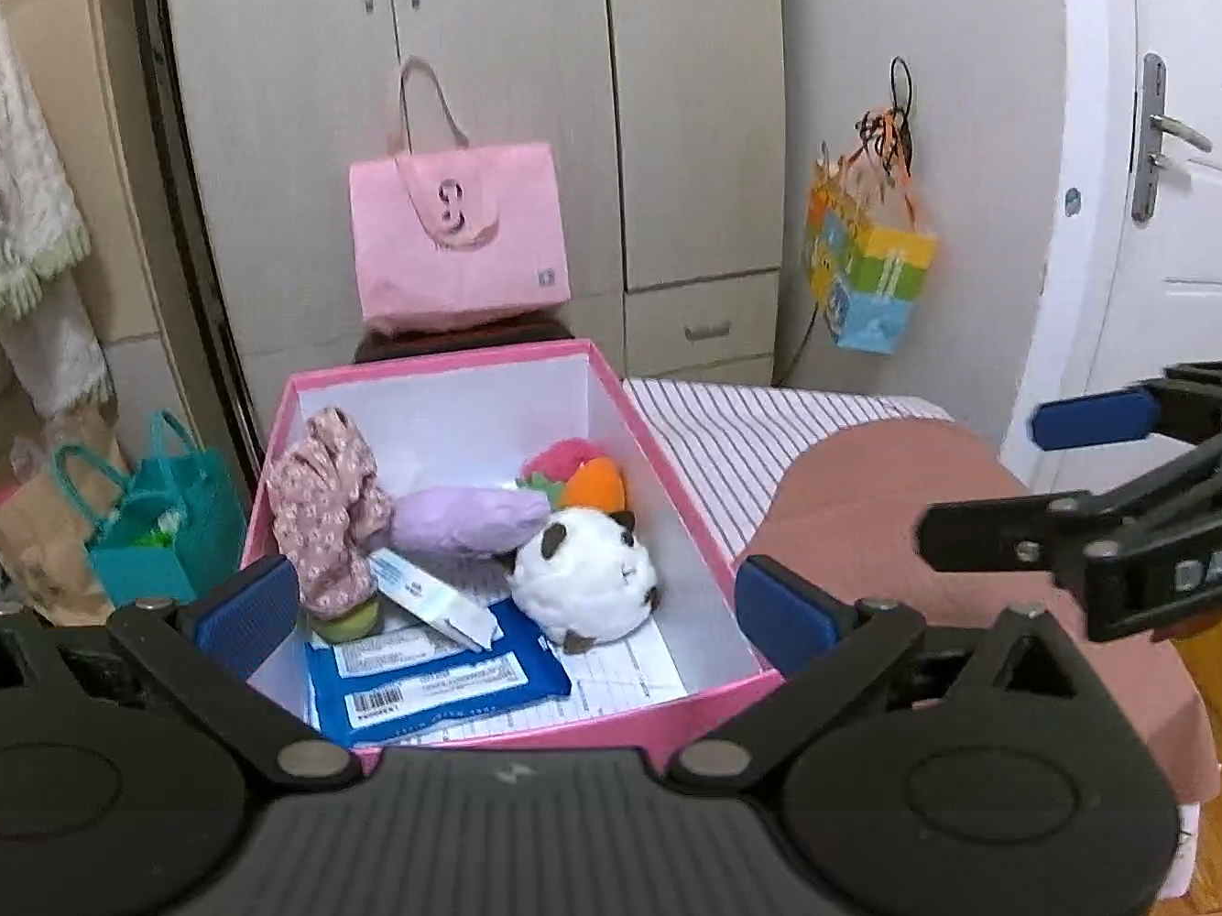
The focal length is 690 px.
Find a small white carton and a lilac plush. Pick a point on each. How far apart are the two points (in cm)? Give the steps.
Small white carton: at (428, 600), depth ≈ 32.3 cm
Lilac plush: at (464, 519), depth ≈ 34.3 cm
Offset across the image ≈ 4.1 cm
Depth offset = 34.3 - 32.3 = 2.0 cm
Total distance = √(offset across the image² + depth offset²) = √(4.1² + 2.0²) = 4.6 cm
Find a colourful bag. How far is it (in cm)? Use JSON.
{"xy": [868, 266], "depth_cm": 82.3}
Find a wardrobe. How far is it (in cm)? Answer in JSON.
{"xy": [502, 18], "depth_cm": 95.6}
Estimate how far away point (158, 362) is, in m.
1.204
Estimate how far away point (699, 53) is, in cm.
104.2
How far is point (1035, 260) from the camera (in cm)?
62.4
